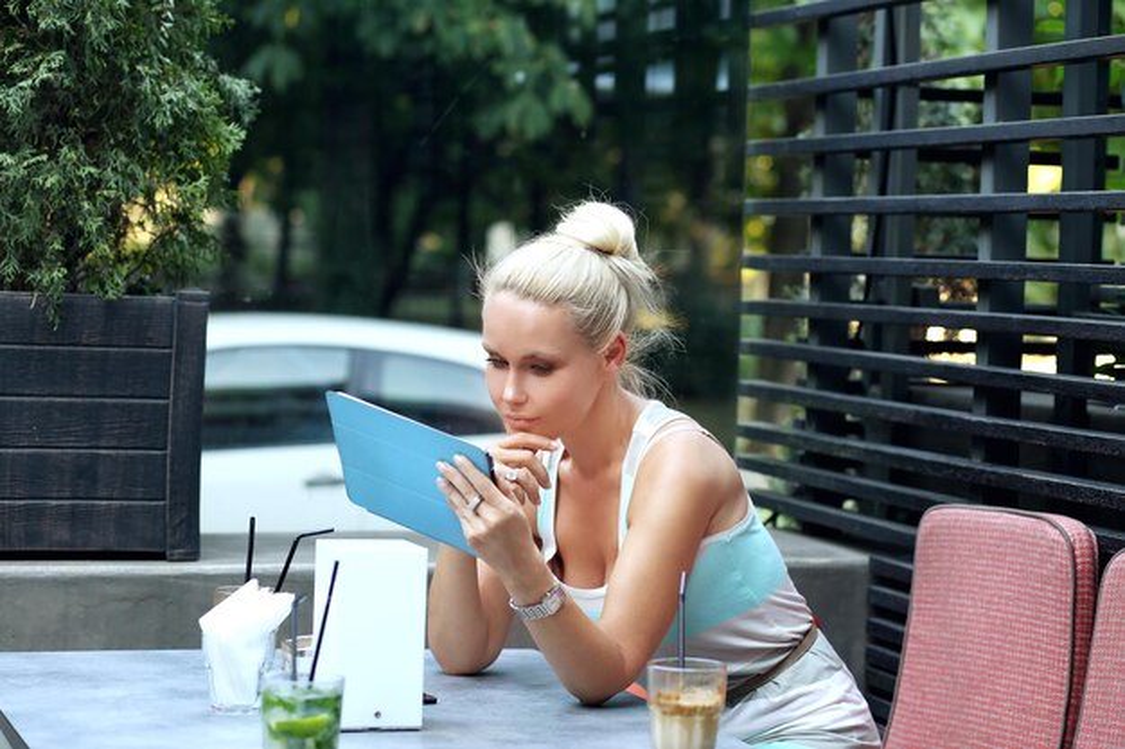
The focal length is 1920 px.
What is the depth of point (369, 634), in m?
2.338
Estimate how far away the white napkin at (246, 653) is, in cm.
239.8
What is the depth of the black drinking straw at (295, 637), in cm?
227.0
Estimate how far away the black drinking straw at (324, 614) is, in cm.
225.6
